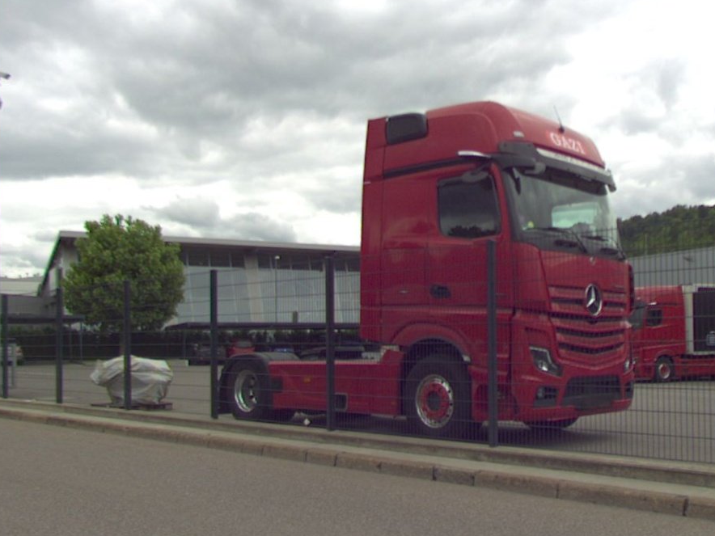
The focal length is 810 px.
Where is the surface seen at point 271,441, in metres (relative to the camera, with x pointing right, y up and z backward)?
(-1.03, -2.06, -9.85)

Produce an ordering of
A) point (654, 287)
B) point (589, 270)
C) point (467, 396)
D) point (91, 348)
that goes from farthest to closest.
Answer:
point (91, 348) > point (467, 396) > point (589, 270) > point (654, 287)

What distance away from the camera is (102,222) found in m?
50.8

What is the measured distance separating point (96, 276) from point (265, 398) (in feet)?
135

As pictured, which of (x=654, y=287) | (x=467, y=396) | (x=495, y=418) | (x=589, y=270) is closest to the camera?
(x=654, y=287)

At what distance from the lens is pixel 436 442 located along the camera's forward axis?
8446mm

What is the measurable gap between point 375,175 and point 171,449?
4.33 metres

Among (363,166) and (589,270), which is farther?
(363,166)

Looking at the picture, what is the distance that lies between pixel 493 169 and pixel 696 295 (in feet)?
9.52

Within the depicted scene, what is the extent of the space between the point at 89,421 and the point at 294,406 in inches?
160

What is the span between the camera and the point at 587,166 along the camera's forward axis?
9.50 m

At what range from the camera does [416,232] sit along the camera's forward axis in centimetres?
945

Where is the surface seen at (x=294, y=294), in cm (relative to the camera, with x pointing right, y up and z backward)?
(-79, -34, -1044)

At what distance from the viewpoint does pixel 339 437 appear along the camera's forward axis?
371 inches

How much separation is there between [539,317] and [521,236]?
2.84 ft

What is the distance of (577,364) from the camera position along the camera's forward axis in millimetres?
8589

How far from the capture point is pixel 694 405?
15.2 metres

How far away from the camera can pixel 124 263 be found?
49.3 metres

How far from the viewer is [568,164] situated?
9.19 meters

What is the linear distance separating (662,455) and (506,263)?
2.49m

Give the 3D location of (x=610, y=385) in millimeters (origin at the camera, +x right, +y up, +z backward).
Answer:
(3006, -1347, -9288)

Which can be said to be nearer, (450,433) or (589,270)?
(589,270)

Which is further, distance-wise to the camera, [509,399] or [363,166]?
[363,166]
